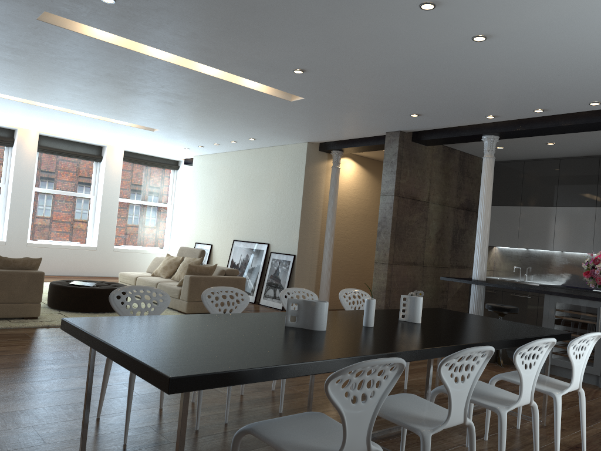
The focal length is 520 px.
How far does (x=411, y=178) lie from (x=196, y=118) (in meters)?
3.45

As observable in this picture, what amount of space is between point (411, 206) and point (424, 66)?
3252mm

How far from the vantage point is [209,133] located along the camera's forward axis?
30.3 ft

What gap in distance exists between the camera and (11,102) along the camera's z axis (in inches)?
324

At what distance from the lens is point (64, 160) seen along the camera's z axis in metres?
11.6

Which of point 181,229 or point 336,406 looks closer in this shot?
point 336,406

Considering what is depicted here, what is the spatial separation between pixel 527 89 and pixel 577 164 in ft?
12.1

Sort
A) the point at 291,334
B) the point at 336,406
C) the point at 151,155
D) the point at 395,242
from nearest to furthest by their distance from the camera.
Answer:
1. the point at 336,406
2. the point at 291,334
3. the point at 395,242
4. the point at 151,155

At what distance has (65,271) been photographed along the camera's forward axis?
37.4 feet

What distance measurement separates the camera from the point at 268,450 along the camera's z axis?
306cm

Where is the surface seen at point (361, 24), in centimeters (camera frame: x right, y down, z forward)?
(48, -160, 415)

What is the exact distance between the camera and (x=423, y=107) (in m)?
6.33

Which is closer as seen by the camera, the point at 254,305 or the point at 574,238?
the point at 574,238

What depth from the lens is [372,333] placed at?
309 cm

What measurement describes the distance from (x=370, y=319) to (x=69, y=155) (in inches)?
401

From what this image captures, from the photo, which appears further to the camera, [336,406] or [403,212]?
[403,212]

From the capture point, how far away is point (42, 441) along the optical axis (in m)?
2.89

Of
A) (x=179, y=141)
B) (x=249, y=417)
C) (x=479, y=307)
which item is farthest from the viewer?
(x=179, y=141)

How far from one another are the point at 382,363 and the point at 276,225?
7.81 metres

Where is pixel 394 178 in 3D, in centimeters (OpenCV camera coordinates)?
(139, -69, 767)

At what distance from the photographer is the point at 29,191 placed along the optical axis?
10.9 m

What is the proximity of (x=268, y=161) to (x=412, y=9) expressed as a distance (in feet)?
21.0

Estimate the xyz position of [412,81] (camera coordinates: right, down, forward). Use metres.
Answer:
(1.17, -1.50, 5.40)
